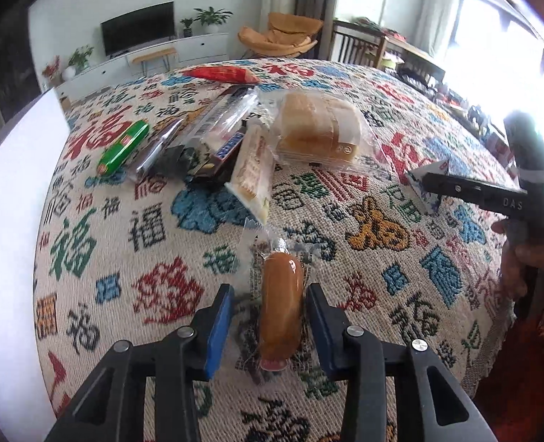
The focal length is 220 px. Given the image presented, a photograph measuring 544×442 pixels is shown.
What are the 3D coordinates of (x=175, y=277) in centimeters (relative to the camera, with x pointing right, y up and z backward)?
(-6.2, -3.5, -12.9)

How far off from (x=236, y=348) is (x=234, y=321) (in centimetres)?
1.6

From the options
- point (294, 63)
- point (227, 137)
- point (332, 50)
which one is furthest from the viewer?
point (332, 50)

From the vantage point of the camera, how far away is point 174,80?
1.143 ft

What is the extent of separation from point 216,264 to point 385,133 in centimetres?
28.2

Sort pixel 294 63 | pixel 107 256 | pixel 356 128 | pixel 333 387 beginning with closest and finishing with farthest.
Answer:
pixel 333 387 → pixel 107 256 → pixel 356 128 → pixel 294 63

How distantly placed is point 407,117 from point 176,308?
1.454 ft

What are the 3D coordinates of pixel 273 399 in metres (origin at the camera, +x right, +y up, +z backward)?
(0.001, -0.096, -0.091)

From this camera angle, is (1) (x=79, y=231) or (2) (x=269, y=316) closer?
(2) (x=269, y=316)

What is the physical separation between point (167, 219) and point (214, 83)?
0.979 feet

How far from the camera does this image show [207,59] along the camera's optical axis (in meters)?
1.961

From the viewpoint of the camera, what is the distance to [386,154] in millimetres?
236

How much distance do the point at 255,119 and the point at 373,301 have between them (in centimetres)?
18.3

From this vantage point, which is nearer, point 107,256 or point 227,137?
point 107,256

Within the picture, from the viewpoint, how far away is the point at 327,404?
0.293 ft

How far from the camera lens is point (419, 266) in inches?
5.72

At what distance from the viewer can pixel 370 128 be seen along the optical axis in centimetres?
26.7

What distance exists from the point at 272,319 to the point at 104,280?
0.395ft

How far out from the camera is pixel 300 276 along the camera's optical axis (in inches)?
4.53

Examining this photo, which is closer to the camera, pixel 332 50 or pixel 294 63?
pixel 294 63

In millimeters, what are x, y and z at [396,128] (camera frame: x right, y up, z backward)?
(198, 151, -291)

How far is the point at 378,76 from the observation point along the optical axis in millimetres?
528

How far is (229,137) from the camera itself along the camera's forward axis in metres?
0.210
